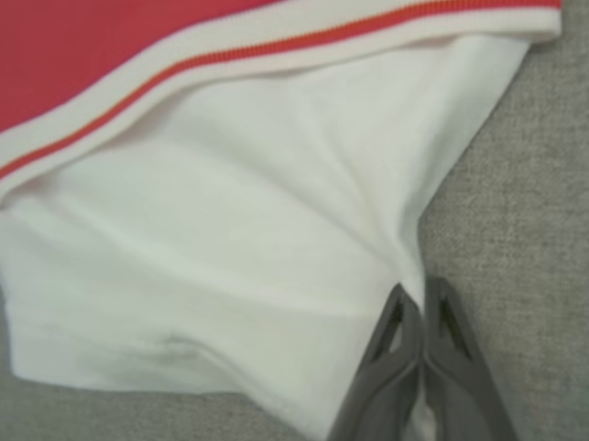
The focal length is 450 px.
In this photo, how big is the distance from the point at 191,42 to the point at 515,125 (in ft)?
0.26

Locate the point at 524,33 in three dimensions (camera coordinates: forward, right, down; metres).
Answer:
(0.084, 0.045, -0.037)

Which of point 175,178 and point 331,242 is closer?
point 331,242

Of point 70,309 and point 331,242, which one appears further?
point 70,309

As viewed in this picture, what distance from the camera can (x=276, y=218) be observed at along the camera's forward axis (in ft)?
0.37

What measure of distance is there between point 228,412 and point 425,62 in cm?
9.5

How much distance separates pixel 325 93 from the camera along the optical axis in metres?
0.11

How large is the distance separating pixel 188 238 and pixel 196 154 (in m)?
0.02

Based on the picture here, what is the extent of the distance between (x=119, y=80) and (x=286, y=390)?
0.09 m

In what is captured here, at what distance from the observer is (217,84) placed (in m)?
0.12

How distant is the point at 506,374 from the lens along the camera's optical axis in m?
0.08

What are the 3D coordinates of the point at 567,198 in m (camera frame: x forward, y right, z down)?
(0.080, 0.053, -0.005)

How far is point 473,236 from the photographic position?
0.291ft

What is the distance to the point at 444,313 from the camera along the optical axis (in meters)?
0.08

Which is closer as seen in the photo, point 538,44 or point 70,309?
point 538,44

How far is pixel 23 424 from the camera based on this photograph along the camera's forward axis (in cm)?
15.7

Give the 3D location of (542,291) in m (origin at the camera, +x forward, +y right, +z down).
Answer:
(0.080, 0.048, 0.014)

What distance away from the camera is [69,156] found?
0.14m

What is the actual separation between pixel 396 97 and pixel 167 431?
103mm

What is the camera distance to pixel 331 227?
0.342 feet

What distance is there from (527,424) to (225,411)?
0.07m
